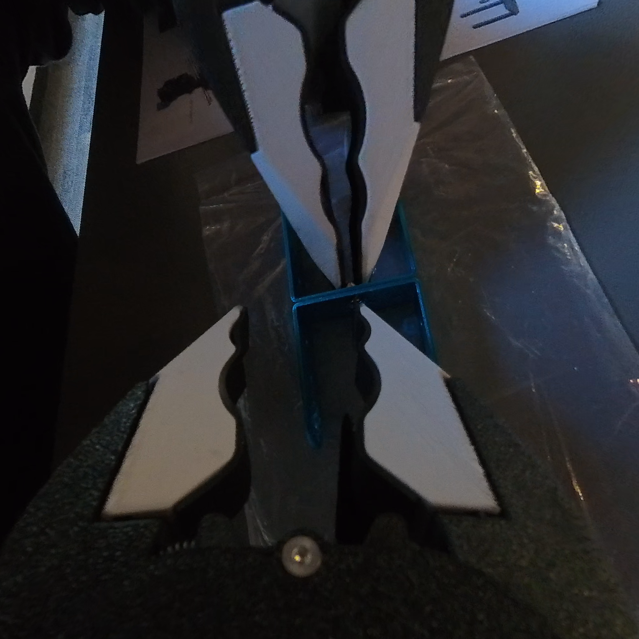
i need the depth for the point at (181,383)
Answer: approximately 3.5 inches
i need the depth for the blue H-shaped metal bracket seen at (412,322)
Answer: approximately 6.4 inches
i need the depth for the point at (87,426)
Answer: approximately 7.4 inches
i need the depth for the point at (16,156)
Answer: approximately 8.4 inches
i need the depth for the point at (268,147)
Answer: approximately 5.0 inches
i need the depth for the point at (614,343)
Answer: approximately 5.6 inches
